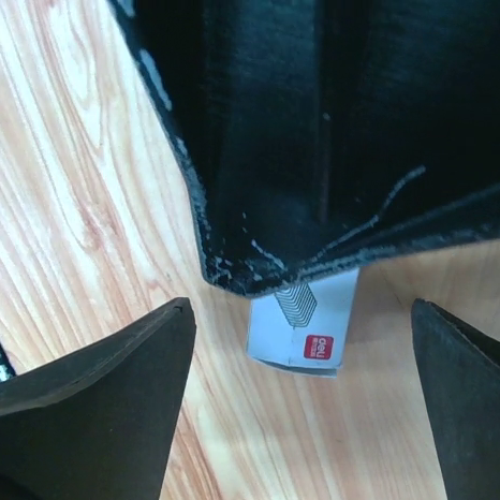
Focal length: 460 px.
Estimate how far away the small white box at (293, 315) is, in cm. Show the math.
Real size ≈ 2.9 cm
Opposite edges: (251, 308), (347, 324)
Size in the image = √((347 − 251)² + (324 − 308)²) = 97 px
Depth = focal length × real size / size in the image = 460 × 2.9 / 97 = 13.8 cm
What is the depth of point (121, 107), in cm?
14.0
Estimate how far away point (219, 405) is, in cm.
17.8
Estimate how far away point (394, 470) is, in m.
0.178
